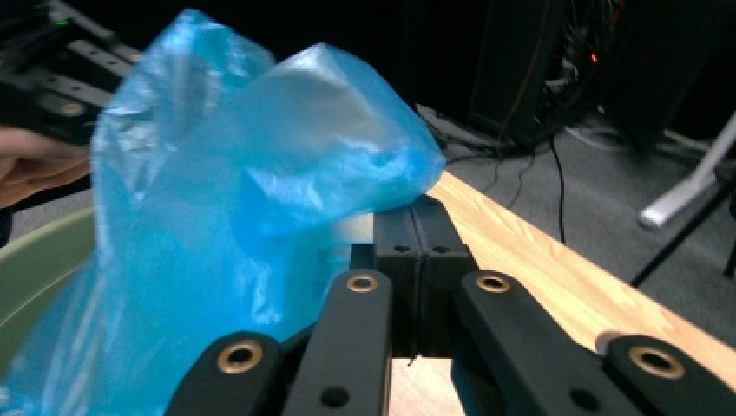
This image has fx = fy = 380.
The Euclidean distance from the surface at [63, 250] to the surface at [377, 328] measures 0.24 m.
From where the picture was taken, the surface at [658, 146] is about 1.69 m away.
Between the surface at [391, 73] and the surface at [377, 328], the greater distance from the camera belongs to the surface at [391, 73].
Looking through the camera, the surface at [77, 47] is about 0.19 m away.
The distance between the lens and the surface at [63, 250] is 0.22 m.
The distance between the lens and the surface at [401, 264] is 0.08 m.
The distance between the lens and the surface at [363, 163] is 0.10 m.
